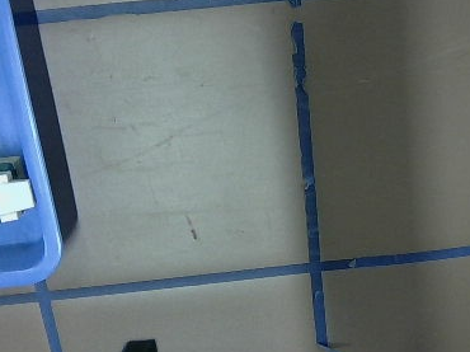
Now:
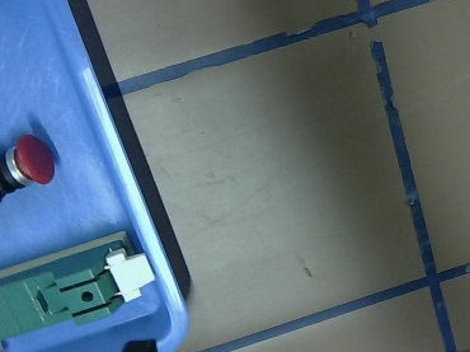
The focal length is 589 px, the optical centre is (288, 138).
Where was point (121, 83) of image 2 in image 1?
[39, 12]
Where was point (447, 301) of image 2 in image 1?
[326, 292]
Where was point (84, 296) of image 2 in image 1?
out of view
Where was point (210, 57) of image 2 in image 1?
[129, 4]
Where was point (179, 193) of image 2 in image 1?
[79, 131]
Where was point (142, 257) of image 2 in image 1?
[26, 183]
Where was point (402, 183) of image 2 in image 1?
[300, 167]
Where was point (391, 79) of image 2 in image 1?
[305, 62]
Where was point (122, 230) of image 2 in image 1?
[17, 155]
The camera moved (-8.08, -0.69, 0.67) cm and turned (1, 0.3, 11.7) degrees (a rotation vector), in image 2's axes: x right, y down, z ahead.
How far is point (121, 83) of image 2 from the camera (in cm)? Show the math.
In image 1: (39, 12)
Lens distortion: small
Without the rotation = (39, 12) rotated by (-1, -0.3, -11.7) degrees = (17, 76)
Disparity in x = 17 - 121 = -104 px
Pixels from centre = 17 - 288 = -271 px
Depth = (focal length * move right - pixels from centre * move ahead) / disparity = (589 * (-8.08) - (-271) * 0.67) / (-104) = (-4759.12 - (-181.57)) / (-104) = -4577.55 / (-104) = 44.0 cm
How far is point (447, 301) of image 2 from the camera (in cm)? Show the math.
In image 1: (326, 292)
Lens distortion: small
Without the rotation = (326, 292) rotated by (-1, -0.3, -11.7) degrees = (355, 292)
Disparity in x = 355 - 447 = -92 px
Pixels from centre = 355 - 288 = 67 px
Depth = (focal length * move right - pixels from centre * move ahead) / disparity = (589 * (-8.08) - 67 * 0.67) / (-92) = (-4759.12 - 44.89) / (-92) = -4804.01 / (-92) = 52.2 cm
